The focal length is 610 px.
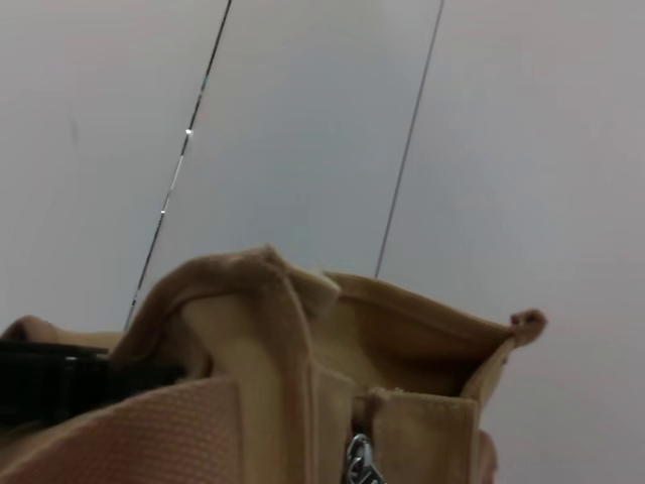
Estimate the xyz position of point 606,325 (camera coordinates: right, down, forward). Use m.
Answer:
(0.239, 0.071, 0.533)

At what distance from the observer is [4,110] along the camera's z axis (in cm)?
72.7

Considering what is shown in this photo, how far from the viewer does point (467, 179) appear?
619mm

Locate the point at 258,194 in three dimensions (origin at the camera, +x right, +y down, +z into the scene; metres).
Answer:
(-0.088, -0.062, 0.760)

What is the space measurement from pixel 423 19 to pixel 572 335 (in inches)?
14.84

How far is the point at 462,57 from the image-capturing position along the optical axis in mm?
657

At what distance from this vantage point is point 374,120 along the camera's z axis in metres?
0.686

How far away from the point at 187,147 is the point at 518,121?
463 mm

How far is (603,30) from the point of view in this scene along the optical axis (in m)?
0.594

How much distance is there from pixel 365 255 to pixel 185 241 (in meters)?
0.293

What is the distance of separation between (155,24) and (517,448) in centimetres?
68.5

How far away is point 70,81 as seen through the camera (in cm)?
77.2

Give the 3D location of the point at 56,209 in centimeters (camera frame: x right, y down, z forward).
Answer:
(-34.3, -4.3, 77.5)

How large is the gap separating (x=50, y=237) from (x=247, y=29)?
1.221 feet

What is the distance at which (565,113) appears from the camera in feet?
1.955

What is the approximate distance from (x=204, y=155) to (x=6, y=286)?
29.4cm

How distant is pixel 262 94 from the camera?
31.08 inches

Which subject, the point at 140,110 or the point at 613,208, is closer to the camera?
the point at 613,208

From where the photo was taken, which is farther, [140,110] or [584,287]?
[140,110]

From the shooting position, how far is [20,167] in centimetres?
74.4
